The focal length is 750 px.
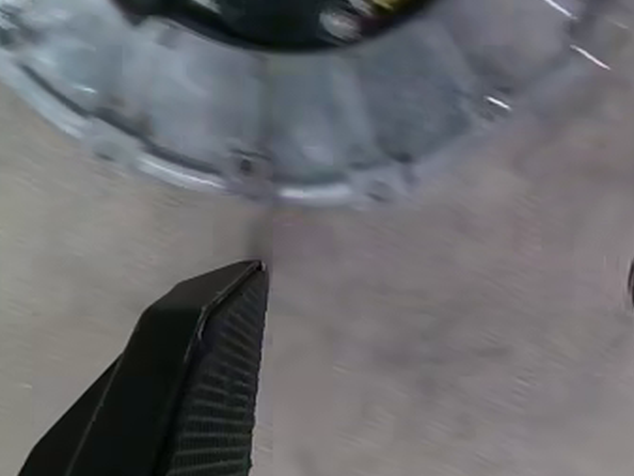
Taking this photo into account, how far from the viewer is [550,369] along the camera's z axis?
0.372 feet

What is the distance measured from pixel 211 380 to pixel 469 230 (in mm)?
50

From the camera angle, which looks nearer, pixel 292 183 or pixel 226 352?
pixel 226 352

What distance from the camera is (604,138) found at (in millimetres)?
106

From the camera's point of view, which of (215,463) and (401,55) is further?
(401,55)

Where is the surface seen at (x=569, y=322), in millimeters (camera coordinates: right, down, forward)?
(39, 13, 112)

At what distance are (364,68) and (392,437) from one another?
5.7 cm

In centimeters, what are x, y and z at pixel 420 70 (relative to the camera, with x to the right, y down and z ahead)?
(1.5, -2.3, 10.2)

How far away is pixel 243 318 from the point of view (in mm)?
94

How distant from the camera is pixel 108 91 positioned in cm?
10.1

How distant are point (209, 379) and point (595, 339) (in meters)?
0.067

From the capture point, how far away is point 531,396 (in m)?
0.114

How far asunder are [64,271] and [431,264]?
0.053m

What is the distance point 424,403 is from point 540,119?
0.047m

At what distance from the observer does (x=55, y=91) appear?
0.101 meters

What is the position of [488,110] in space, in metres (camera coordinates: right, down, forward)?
(0.025, -0.018, 0.104)

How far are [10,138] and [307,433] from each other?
60mm

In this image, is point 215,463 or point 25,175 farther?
point 25,175

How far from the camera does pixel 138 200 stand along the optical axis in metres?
0.105

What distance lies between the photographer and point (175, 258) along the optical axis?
107 millimetres

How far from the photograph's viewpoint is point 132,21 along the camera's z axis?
0.325 feet
